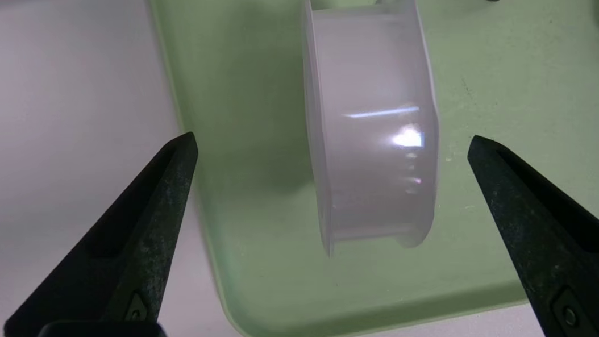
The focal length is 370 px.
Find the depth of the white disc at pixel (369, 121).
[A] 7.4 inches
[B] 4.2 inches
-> B
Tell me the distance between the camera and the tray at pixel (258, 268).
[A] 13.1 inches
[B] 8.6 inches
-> B
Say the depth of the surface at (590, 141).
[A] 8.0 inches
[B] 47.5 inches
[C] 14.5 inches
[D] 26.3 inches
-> A
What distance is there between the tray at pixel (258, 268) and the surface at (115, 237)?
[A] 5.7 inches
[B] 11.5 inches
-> A
